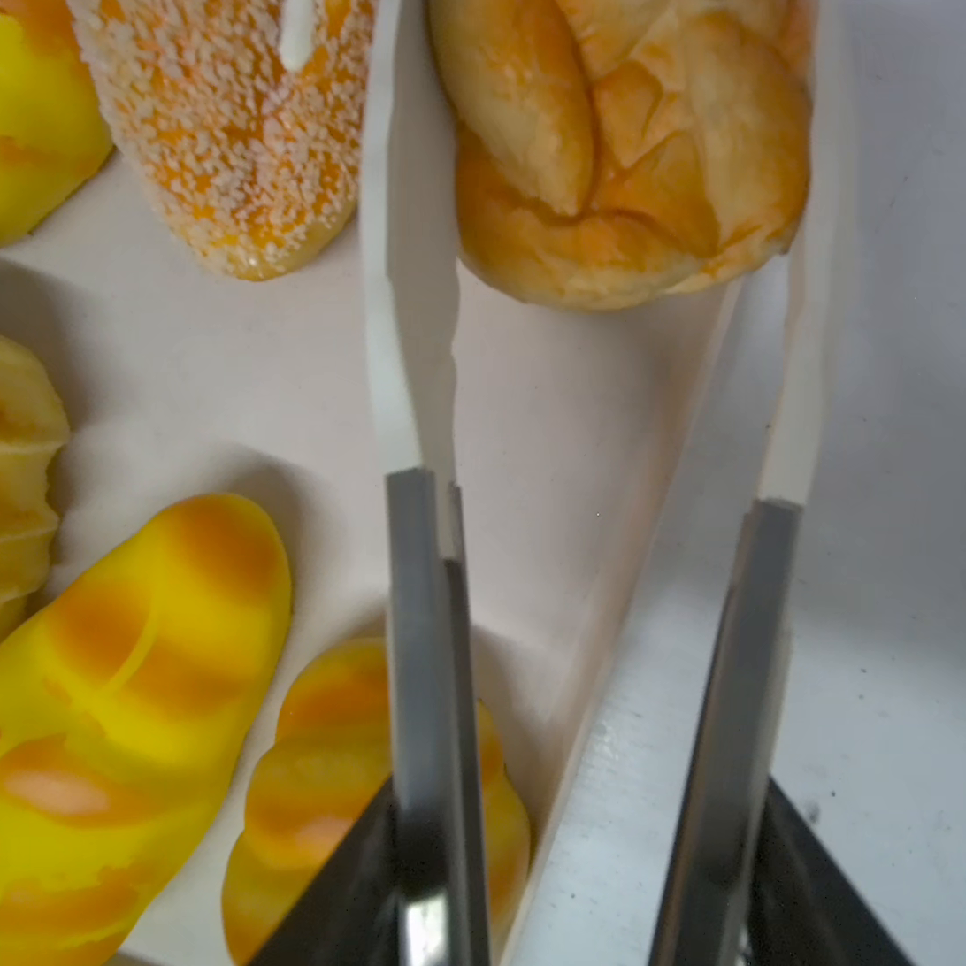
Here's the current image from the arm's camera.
tool tip to the speckled bun seen at (x=230, y=99) (inches) = 5
tool tip to the knot roll seen at (x=625, y=115) (inches) = 4
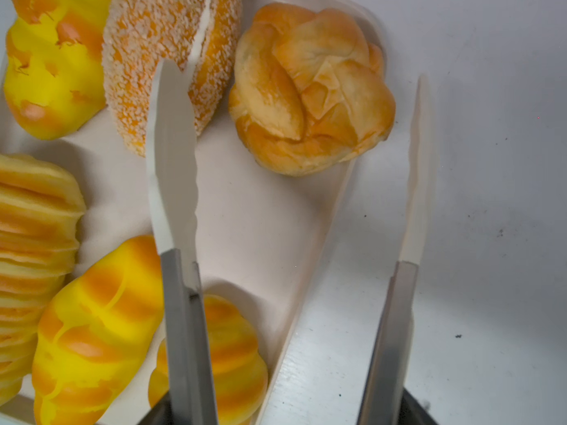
tool tip to the speckled bun seen at (x=133, y=60) (inches) = 6
tool tip to the knot roll seen at (x=311, y=86) (inches) = 5
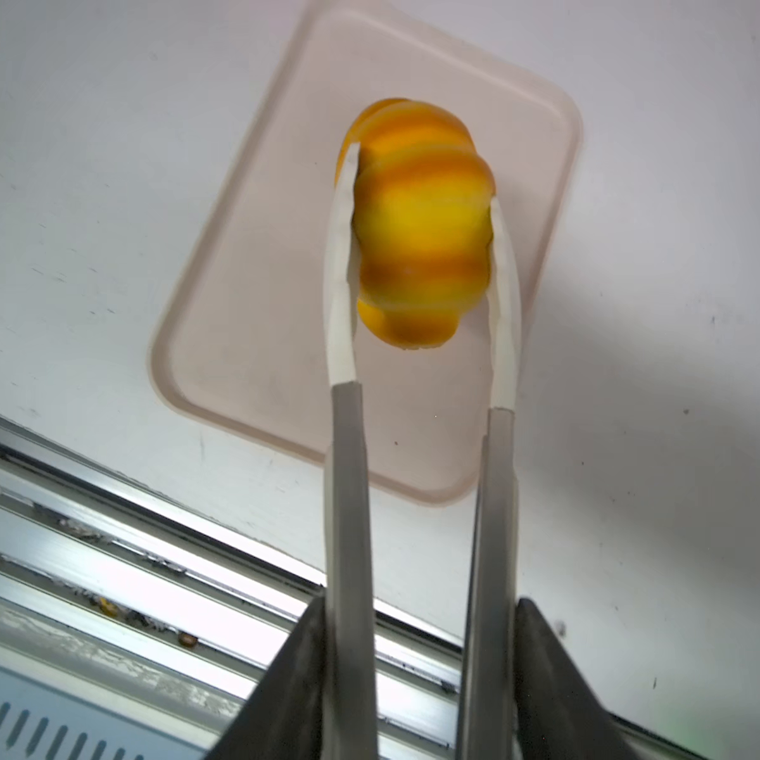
tool tip to the glossy yellow roll seen at (x=420, y=217) (inches) = 4
tool tip to the tray seen at (x=251, y=295) (inches) = 9
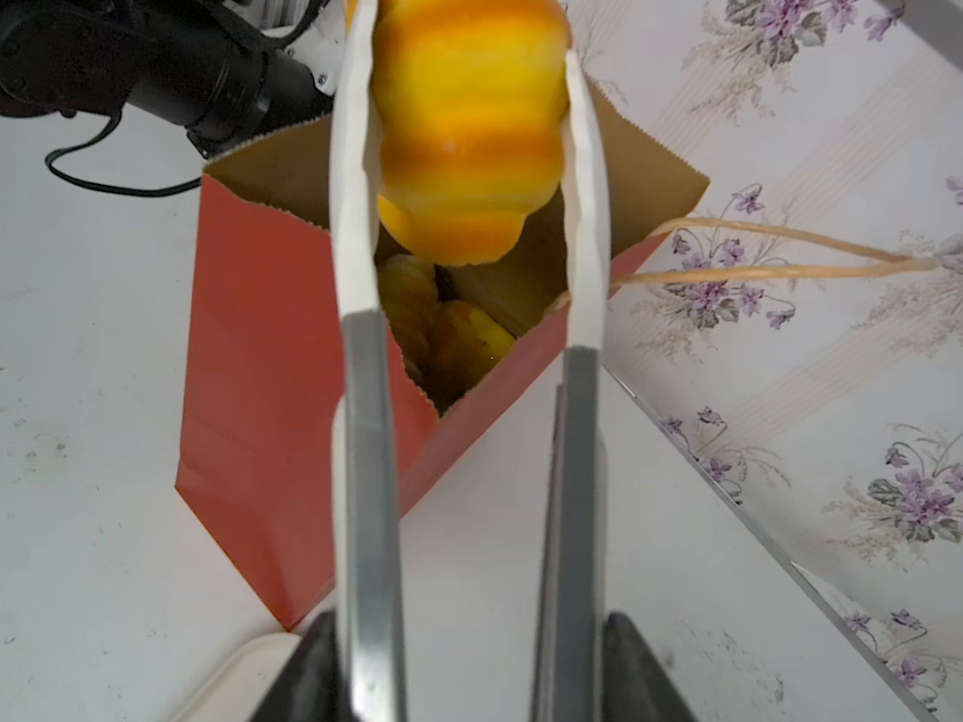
tool tip to the tall red paper bag seen at (x=268, y=345) (inches) = 5
